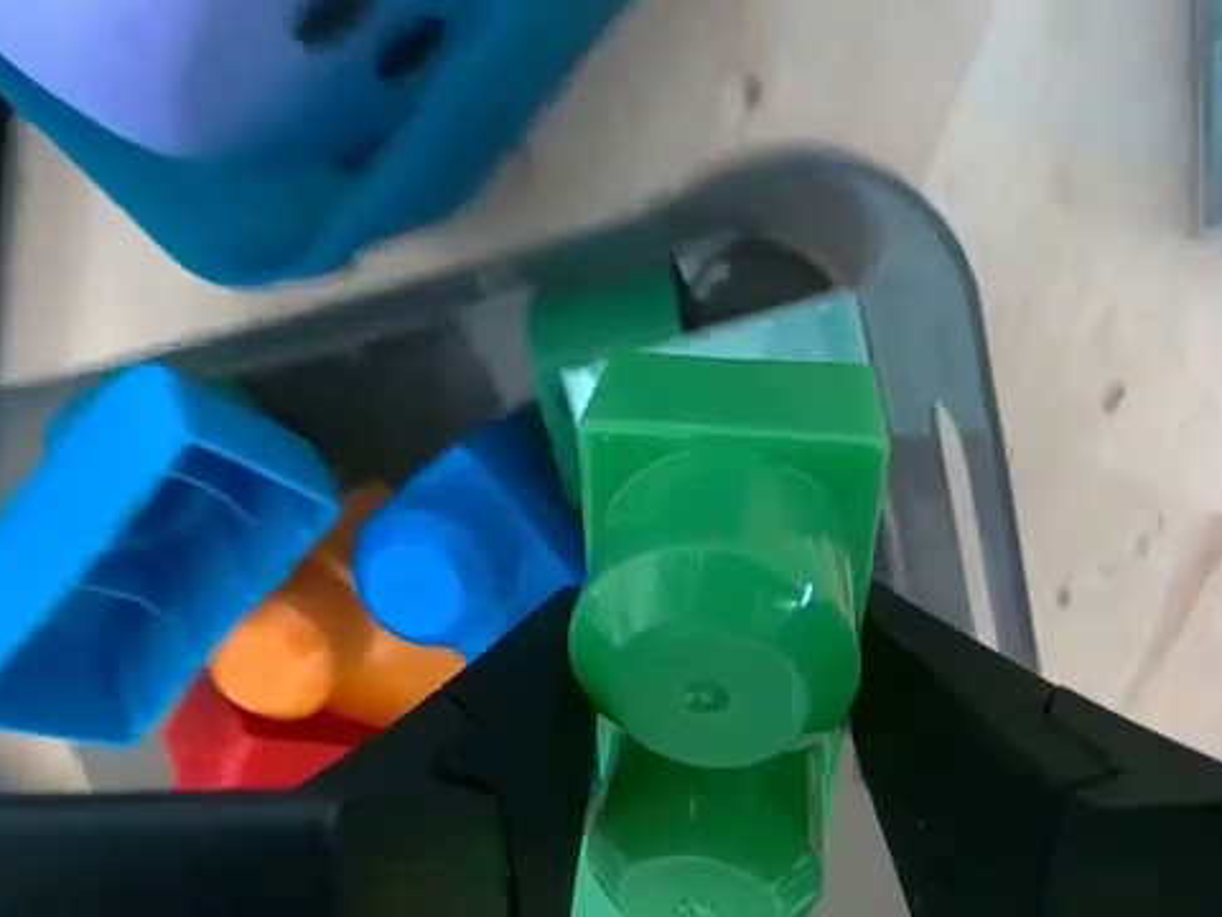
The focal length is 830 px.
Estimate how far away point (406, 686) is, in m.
0.16
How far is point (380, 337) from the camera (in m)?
0.20
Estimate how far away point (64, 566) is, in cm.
13.6
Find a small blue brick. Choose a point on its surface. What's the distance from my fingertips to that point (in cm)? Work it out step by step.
Where the fingertips would meet: at (712, 611), depth ≈ 11.0 cm
Small blue brick: at (174, 508), depth ≈ 14.4 cm
Forward = object depth - fingertip depth = 14.4 - 11.0 = 3.4 cm
Right of the fingertips ≈ -9.1 cm
Down from the fingertips ≈ -1.2 cm
Straight-line distance = √(forward² + right² + down²) = √(3.4² + (-9.1)² + (-1.2)²) = 9.8 cm
